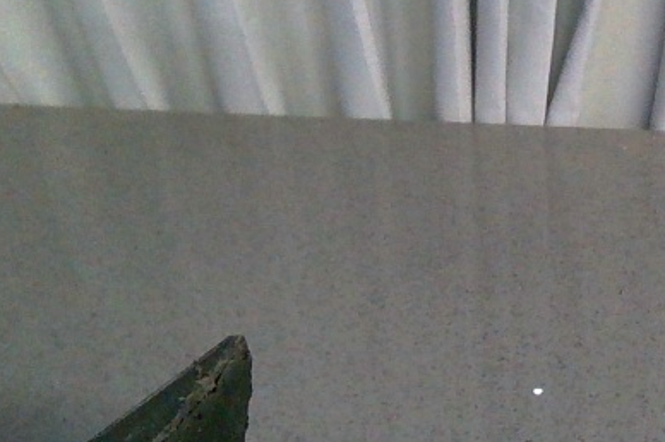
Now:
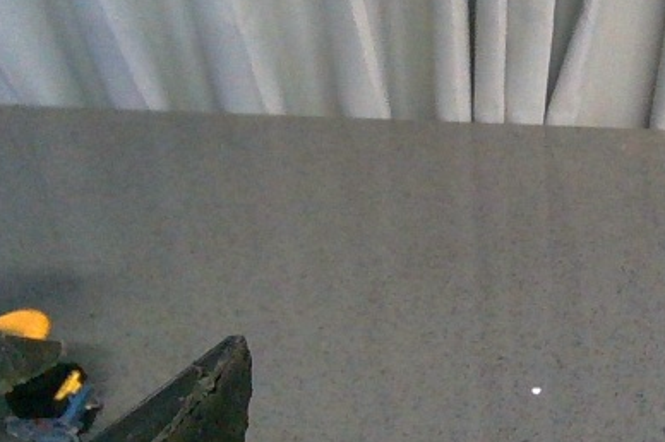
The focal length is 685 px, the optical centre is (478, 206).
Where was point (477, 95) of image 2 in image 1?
[478, 95]
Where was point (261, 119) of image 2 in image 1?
[262, 119]
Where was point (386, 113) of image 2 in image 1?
[387, 114]
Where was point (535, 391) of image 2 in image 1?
[536, 392]
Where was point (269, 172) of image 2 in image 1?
[270, 172]
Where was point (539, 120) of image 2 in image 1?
[539, 121]
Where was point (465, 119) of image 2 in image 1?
[466, 119]
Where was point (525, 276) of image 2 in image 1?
[526, 277]
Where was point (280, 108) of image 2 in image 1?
[281, 109]
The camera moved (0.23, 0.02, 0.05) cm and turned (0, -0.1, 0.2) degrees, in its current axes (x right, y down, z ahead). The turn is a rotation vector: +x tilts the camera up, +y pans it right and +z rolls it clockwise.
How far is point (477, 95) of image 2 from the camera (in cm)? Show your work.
In image 1: (478, 95)
Lens distortion: small
With the camera's turn undone = (478, 95) rotated by (0, 0.1, -0.2) degrees = (479, 95)
Shift in x = 479 - 477 = 2 px, too small to triangulate
Depth ≈ 69.0 cm
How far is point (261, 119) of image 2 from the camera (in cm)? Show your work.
In image 1: (262, 119)
Lens distortion: small
With the camera's turn undone = (262, 119) rotated by (0, 0.1, -0.2) degrees = (263, 120)
Shift in x = 263 - 261 = 2 px, too small to triangulate
Depth ≈ 73.2 cm
